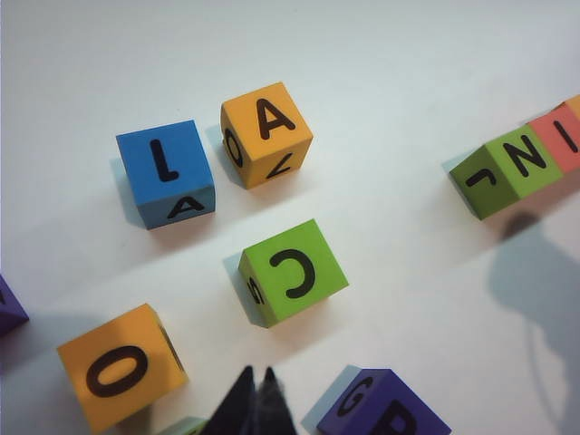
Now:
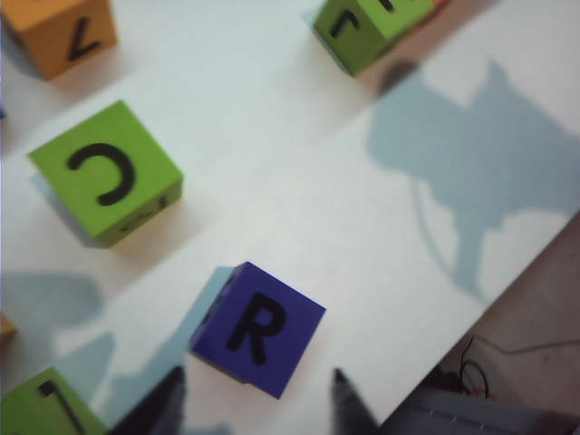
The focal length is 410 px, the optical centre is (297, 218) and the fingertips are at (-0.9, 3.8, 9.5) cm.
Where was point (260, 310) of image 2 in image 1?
[395, 416]
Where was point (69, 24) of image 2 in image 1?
[280, 157]
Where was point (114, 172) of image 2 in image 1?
[301, 273]
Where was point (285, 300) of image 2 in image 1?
[417, 412]
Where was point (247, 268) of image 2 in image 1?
[390, 376]
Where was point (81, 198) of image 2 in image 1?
[275, 289]
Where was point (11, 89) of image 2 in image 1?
[222, 192]
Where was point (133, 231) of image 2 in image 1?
[288, 318]
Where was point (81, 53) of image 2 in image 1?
[276, 173]
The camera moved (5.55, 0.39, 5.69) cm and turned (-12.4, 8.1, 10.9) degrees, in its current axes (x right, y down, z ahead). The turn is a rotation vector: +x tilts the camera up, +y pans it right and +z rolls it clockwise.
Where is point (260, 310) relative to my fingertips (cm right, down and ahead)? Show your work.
Match in image 1: (395, 416)
Lens distortion: small
With the camera's turn undone = (395, 416) rotated by (12.4, -8.1, -10.9) degrees = (355, 298)
Parallax in x = 355 - 260 = 95 px
Pixels from centre = 355 - 297 = 58 px
Depth = (focal length * move right - pixels from centre * move ahead) / parallax = (410 * 5.55 - 58 * 5.69) / 95 = (2275.5 - 330.02) / 95 = 1945.48 / 95 = 20.5 cm
Right of the camera = (x - centre x) * depth / focal length = (260 - 297) * 20.5 / 410 = -1.9 cm
Down from the camera = (y - centre y) * depth / focal length = (310 - 218) * 20.5 / 410 = 4.6 cm
From the fingertips = (right, down, depth) - fingertips = (-1.9, 4.6, 20.5) - (-0.9, 3.8, 9.5) = (-1.0, 0.8, 11.0) cm
Would closing now pinch that exact spot? no
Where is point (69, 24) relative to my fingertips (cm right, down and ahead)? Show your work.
Match in image 1: (280, 157)
Lens distortion: small
With the camera's turn undone = (280, 157) rotated by (12.4, -8.1, -10.9) degrees = (198, 71)
Parallax in x = 198 - 69 = 129 px
Pixels from centre = 198 - 297 = -99 px
Depth = (focal length * move right - pixels from centre * move ahead) / parallax = (410 * 5.55 - (-99) * 5.69) / 129 = (2275.5 - (-563.31)) / 129 = 2838.81 / 129 = 22.0 cm
Right of the camera = (x - centre x) * depth / focal length = (69 - 297) * 22.0 / 410 = -12.2 cm
Down from the camera = (y - centre y) * depth / focal length = (24 - 218) * 22.0 / 410 = -10.4 cm
From the fingertips = (right, down, depth) - fingertips = (-12.2, -10.4, 22.0) - (-0.9, 3.8, 9.5) = (-11.3, -14.2, 12.5) cm
Would closing now pinch that exact spot? no
